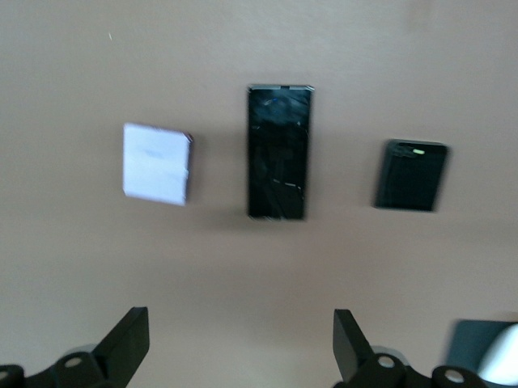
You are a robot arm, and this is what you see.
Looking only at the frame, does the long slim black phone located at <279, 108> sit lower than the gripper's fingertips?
No.
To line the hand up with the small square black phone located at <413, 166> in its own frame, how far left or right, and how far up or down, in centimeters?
Shift 18.3 centimeters to the right and 8.1 centimeters up.
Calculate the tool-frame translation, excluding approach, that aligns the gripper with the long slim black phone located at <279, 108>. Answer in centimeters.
The in-plane displacement from the gripper axis to the long slim black phone located at <279, 108> amounts to 3.0 centimeters to the right and 14.4 centimeters up.
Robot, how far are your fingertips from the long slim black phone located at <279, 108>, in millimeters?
243 millimeters in a straight line.
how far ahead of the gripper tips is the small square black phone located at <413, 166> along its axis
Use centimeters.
About 20.1 centimeters, forward only.
